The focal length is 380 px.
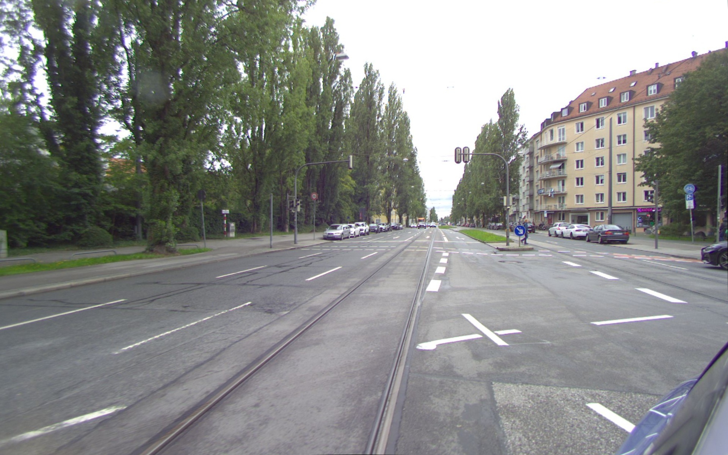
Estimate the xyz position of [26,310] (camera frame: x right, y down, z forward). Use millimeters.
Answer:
(-6146, 1546, 6950)

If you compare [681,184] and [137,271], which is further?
[681,184]

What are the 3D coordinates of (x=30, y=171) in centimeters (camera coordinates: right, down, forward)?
(-1515, -227, 1735)

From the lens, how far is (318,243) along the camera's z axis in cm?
2755

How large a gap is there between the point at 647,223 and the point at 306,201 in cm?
4739

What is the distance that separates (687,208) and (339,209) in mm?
46609

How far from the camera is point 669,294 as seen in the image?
24.2ft

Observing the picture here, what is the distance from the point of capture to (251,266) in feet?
43.4

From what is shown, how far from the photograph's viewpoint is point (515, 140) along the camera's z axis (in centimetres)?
7419

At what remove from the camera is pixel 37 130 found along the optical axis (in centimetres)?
1860

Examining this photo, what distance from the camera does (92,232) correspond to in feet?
64.9

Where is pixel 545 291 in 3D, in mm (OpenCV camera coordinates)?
(3927, 1380, 7916)

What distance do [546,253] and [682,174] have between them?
1844 centimetres

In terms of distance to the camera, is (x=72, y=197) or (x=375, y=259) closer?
(x=375, y=259)

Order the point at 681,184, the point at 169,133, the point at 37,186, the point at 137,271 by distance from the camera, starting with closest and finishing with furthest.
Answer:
the point at 137,271, the point at 169,133, the point at 37,186, the point at 681,184

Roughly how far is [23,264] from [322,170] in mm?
44288

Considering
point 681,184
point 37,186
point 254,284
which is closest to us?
point 254,284

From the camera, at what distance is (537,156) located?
241 feet

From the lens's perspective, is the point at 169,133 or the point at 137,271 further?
the point at 169,133

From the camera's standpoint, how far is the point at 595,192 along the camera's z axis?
191 ft

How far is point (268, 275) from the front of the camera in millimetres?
10747

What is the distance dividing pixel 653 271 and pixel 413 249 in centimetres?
1005

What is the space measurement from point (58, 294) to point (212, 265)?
5.29 m
